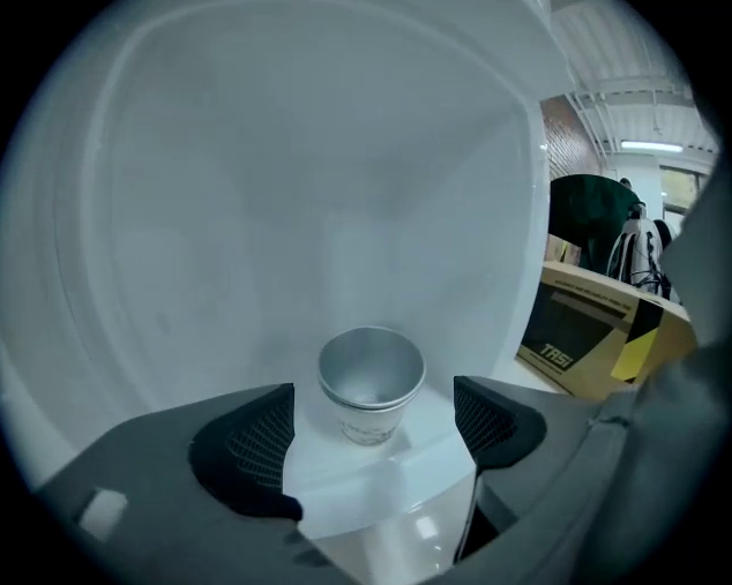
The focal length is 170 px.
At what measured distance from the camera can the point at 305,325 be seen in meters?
0.219

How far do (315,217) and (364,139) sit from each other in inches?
4.52

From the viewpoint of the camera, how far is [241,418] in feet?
0.141

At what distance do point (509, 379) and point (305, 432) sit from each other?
0.383 meters

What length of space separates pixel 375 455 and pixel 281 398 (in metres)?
0.199

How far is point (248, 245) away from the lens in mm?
167

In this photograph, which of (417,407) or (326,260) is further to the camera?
(417,407)

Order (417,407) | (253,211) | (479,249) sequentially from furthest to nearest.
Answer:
(417,407) > (479,249) > (253,211)

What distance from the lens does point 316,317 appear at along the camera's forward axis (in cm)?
22.1

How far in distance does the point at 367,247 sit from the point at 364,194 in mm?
65

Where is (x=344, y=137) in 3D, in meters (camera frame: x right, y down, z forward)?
(-0.025, -0.181, 0.164)

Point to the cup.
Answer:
[371, 394]

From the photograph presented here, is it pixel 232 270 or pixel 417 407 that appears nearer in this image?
pixel 232 270

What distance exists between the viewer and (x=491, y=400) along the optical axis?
47 millimetres

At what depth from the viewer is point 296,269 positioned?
7.59 inches

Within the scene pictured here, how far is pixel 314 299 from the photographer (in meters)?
0.213

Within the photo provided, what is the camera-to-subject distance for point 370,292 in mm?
237

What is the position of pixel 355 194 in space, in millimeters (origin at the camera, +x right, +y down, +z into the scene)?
(-13, -116, 190)
